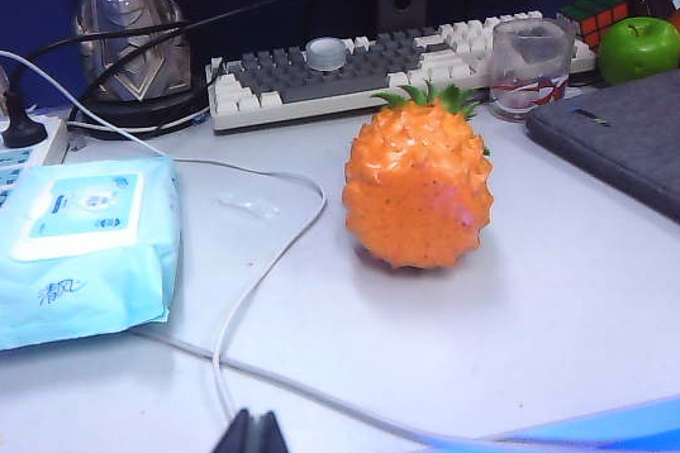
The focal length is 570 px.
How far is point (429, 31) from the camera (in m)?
0.737
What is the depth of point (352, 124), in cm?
63.1
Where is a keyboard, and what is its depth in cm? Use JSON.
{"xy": [379, 66], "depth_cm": 66.9}
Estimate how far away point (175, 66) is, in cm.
66.1
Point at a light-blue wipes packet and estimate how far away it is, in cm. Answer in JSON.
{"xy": [74, 251], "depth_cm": 35.3}
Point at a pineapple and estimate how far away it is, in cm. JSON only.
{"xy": [418, 184], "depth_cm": 34.3}
